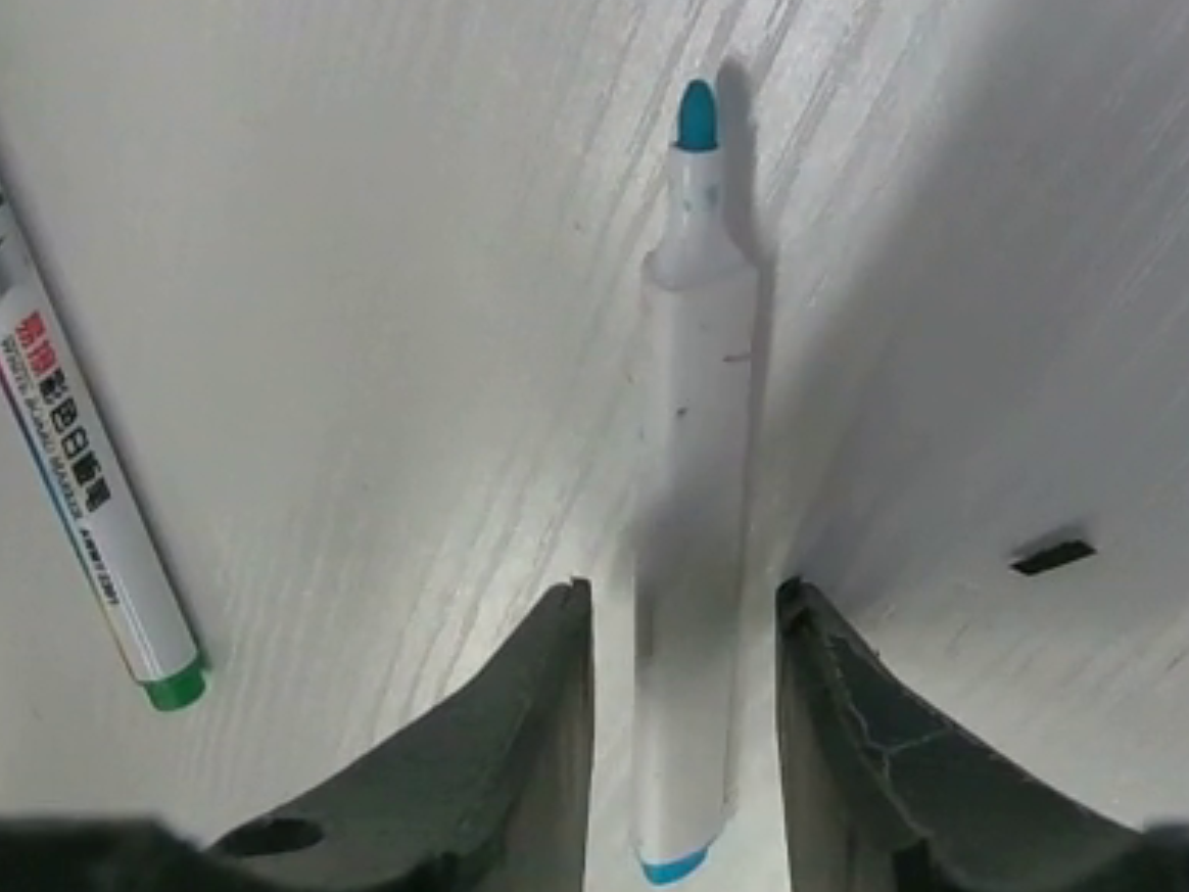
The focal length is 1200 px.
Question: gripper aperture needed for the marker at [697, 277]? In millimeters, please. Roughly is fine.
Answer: I'd put it at 12 mm.

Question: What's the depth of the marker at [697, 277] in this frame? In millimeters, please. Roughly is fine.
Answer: Its depth is about 127 mm.

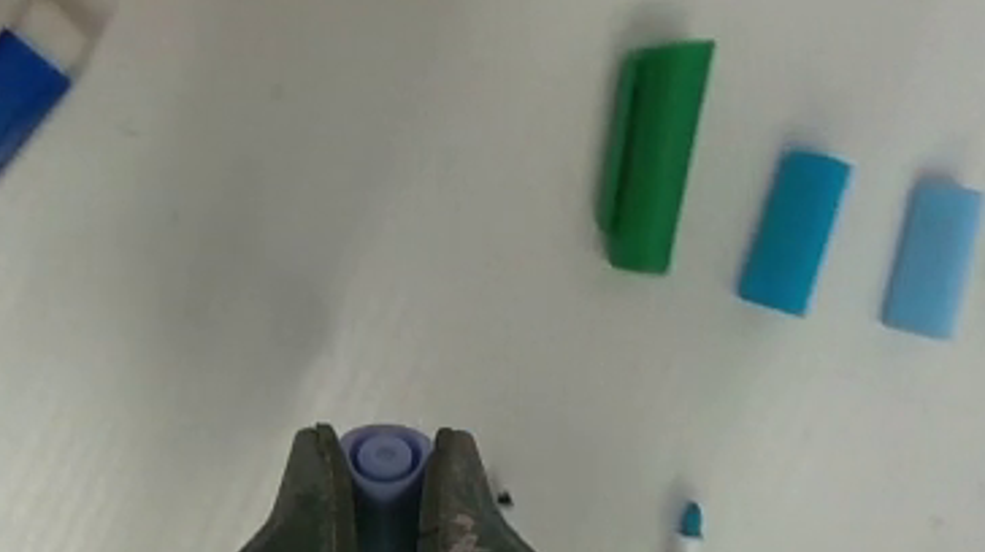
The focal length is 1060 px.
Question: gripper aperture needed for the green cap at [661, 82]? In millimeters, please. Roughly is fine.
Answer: I'd put it at 14 mm.

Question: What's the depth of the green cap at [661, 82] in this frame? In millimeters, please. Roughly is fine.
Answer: Its depth is about 181 mm.

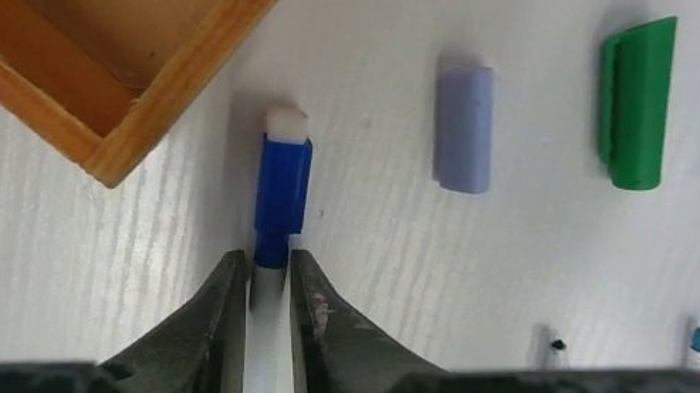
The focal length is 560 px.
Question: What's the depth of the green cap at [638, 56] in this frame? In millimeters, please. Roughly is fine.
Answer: Its depth is about 130 mm.

